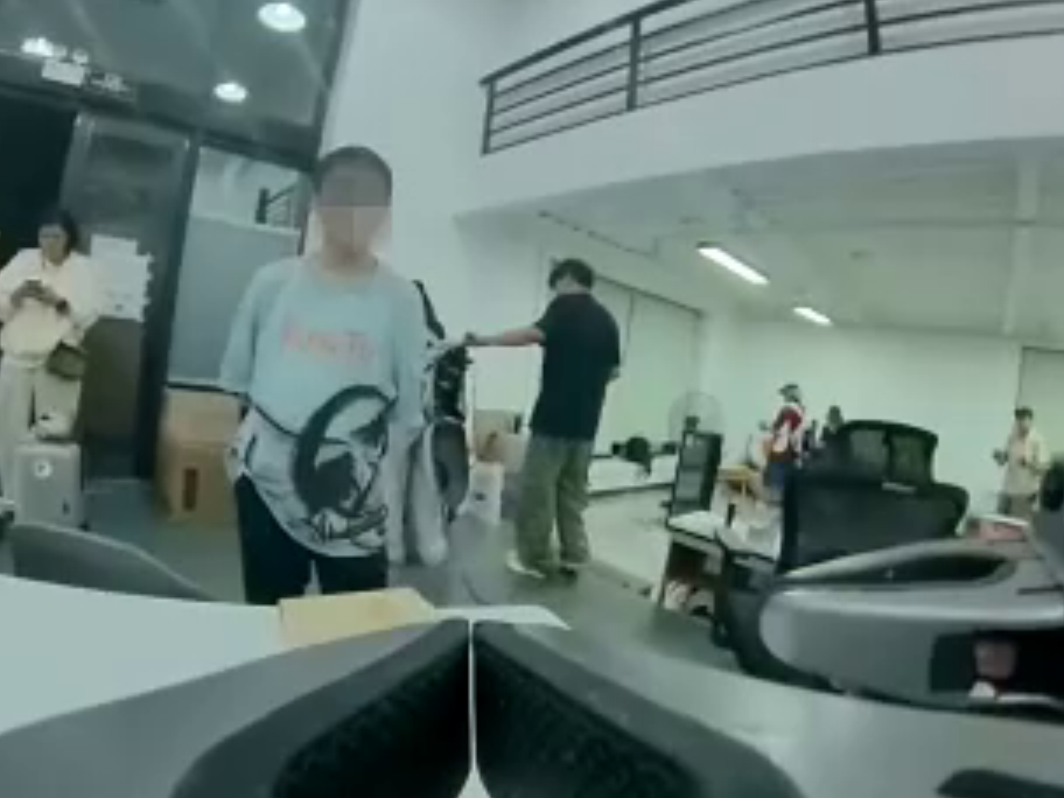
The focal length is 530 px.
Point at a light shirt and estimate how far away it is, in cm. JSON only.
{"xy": [323, 411], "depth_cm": 114.8}
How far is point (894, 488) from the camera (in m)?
1.065
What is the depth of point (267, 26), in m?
3.451
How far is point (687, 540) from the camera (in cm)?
256.1
